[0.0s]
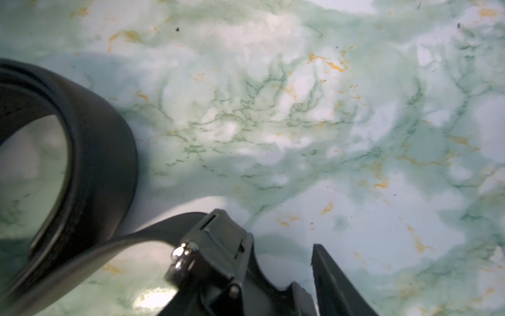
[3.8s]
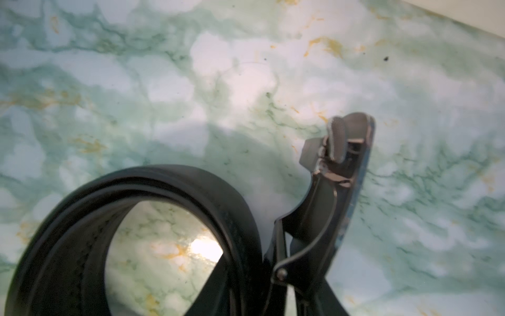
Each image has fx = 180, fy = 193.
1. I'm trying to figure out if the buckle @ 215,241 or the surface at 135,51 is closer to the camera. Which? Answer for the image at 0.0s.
It's the buckle @ 215,241.
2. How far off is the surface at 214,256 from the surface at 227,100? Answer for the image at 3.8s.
I get 3.7 inches.
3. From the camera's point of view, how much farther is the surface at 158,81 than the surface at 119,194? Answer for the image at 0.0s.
Estimated 0.9 inches.
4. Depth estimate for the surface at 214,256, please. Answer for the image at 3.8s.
The depth is 4.4 inches.
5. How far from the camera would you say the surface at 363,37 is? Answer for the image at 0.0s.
I'd say 5.0 inches.
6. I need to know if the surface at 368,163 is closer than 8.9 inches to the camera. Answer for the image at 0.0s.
yes
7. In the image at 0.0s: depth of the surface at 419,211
Depth: 4.5 inches.
